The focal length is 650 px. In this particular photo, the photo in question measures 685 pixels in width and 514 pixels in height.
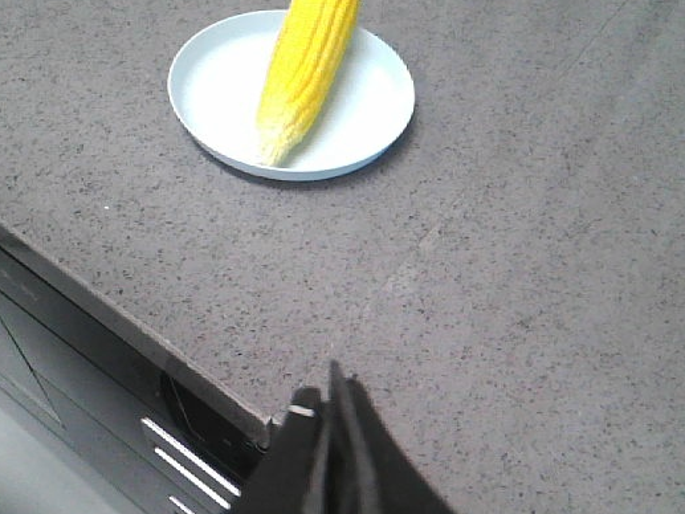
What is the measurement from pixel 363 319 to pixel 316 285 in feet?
0.123

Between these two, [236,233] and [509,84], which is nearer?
[236,233]

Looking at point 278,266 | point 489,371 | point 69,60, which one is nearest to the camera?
point 489,371

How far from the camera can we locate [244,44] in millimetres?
529

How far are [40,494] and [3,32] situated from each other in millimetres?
851

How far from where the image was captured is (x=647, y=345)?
40.8 centimetres

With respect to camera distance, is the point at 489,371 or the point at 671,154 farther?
the point at 671,154

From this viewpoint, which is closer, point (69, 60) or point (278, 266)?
point (278, 266)

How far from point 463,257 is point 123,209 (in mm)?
226

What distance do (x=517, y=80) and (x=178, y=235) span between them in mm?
314

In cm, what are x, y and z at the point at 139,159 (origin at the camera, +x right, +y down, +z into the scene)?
(-14.2, -6.8, 45.3)

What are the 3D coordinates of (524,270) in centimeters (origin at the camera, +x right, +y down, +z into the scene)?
(11.9, 0.9, 43.2)

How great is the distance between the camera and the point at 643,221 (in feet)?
1.541

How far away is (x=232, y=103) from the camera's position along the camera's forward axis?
489 millimetres

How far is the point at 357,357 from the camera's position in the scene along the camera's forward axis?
38.1 centimetres

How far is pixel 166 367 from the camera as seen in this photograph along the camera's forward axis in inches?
15.21

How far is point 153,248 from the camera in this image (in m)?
0.410

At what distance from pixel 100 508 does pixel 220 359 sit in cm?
87.3

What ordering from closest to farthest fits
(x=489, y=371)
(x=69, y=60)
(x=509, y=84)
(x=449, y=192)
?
(x=489, y=371), (x=449, y=192), (x=69, y=60), (x=509, y=84)

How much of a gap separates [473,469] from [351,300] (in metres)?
0.120

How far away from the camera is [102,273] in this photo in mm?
395

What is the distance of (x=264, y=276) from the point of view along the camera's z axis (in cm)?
40.7

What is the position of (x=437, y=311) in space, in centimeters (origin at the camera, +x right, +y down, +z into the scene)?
(5.9, 3.4, 40.6)
